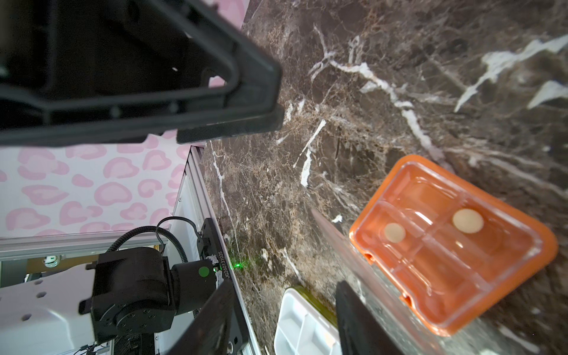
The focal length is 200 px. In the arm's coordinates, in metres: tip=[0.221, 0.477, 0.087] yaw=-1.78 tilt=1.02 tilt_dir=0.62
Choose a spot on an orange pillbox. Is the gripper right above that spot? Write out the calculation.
Orange pillbox: at (455, 246)
Where the gripper would land: (366, 264)
Offset right in the picture: about 0.053 m
Offset up in the picture: about 0.019 m
Picture right, in the arm's axes = (cos(yaw), sin(yaw)) = (cos(-1.78), sin(-1.78)) = (-0.208, -0.978)
Picture up, in the arm's axes = (-sin(yaw), cos(yaw)) = (0.978, -0.208)
Move = offset right * picture right + offset up * picture up = 0.053 * (-0.208, -0.978) + 0.019 * (0.978, -0.208) = (0.008, -0.056) m
Goal = tip + move = (0.221, 0.477) + (0.008, -0.056) = (0.229, 0.421) m
Distance to move = sqrt(0.008^2 + (-0.056)^2) = 0.057 m
Lined up (within 0.02 m)? 0.057 >= 0.02, so no
